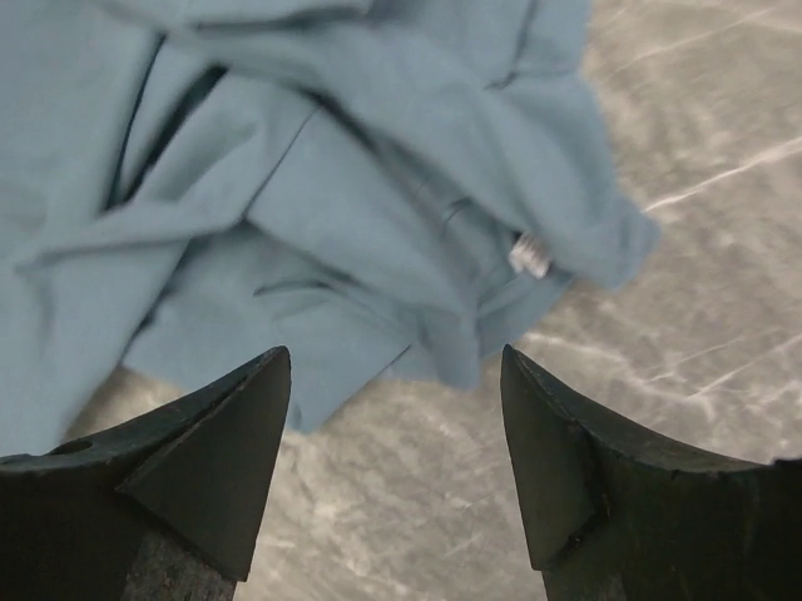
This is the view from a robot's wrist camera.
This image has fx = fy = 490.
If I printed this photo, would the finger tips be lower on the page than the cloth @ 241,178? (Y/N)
Y.
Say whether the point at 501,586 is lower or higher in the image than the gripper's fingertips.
In the image, the point at 501,586 appears lower than the gripper's fingertips.
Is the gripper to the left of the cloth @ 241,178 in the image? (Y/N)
N
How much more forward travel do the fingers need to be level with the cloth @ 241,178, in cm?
Looks like 8.5 cm.
